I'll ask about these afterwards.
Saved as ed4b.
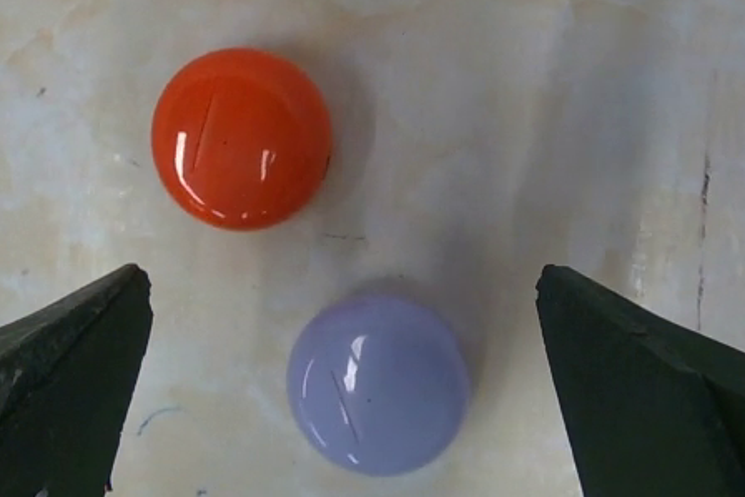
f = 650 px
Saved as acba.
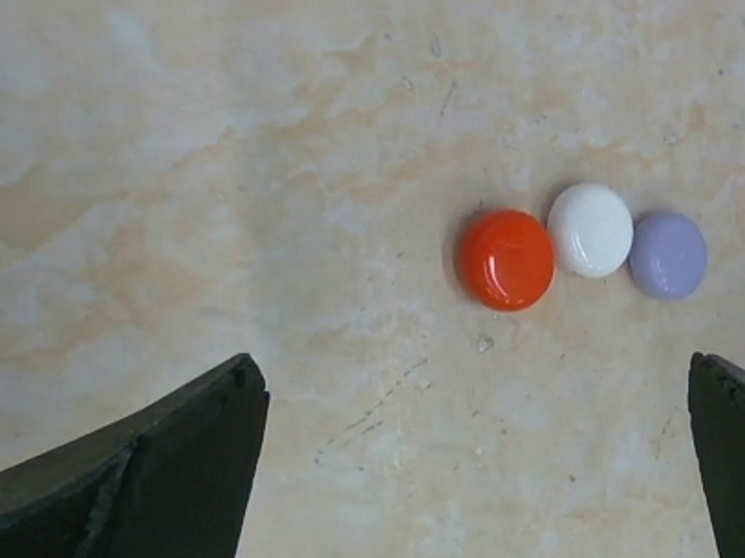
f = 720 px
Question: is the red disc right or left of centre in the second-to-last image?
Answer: Left

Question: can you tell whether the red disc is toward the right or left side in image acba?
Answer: Right

